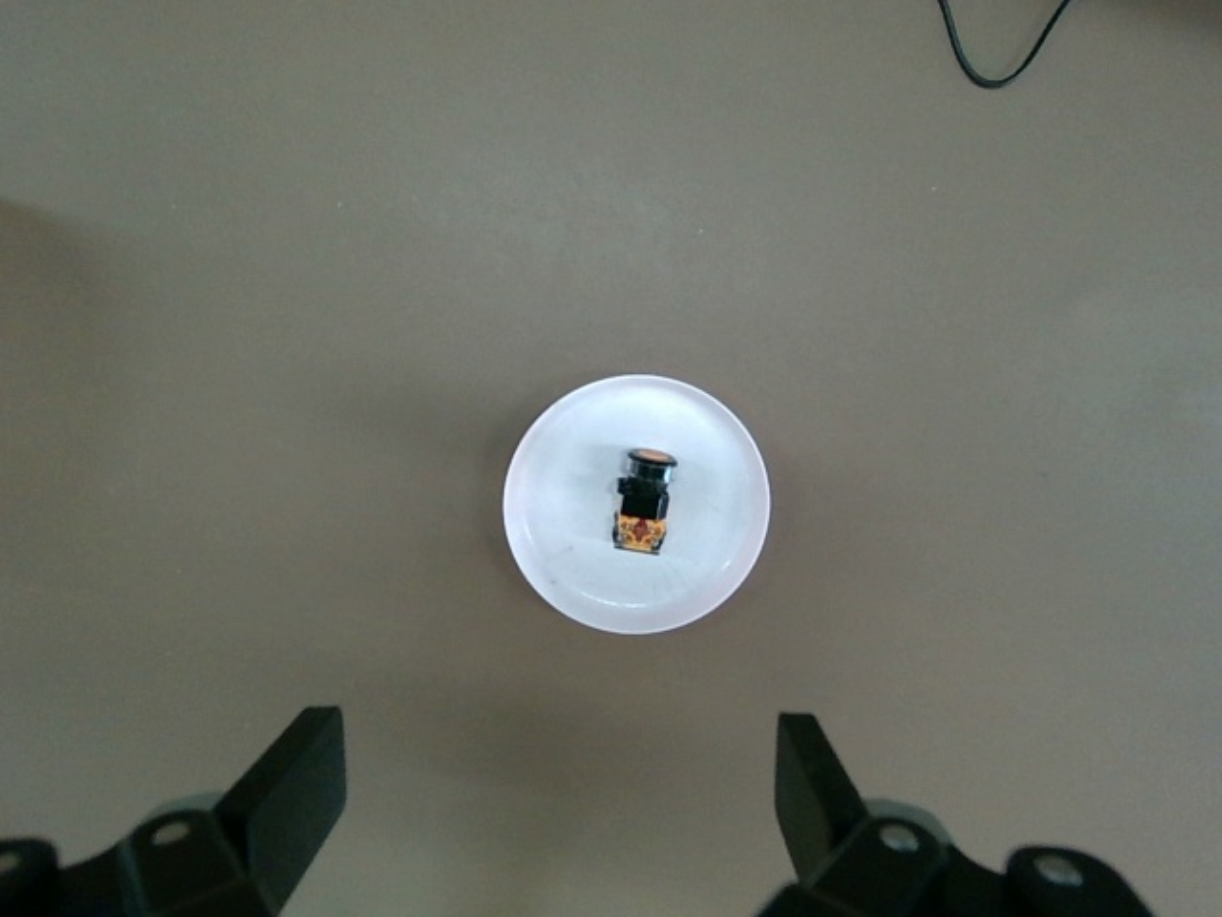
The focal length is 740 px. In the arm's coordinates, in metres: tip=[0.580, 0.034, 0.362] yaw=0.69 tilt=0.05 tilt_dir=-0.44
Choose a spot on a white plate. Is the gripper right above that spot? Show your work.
White plate: pixel (569, 459)
Where the gripper would land: (583, 462)
Offset right in the image ≈ -0.009 m
Offset up in the image ≈ 0.003 m
Image right, in the arm's axes = (cos(yaw), sin(yaw)) = (cos(0.69), sin(0.69)) = (0.771, 0.637)
Image up, in the arm's axes = (-sin(yaw), cos(yaw)) = (-0.637, 0.771)
Move = offset right × image right + offset up × image up = -0.009 × (0.771, 0.637) + 0.003 × (-0.637, 0.771) = (-0.009, -0.003) m
Goal = tip + move = (0.580, 0.034) + (-0.009, -0.003) = (0.571, 0.031) m
Length of the move = √((-0.009)² + (-0.003)²) = 0.009 m
Lined up (within 0.02 m)? 0.009 < 0.02, so yes
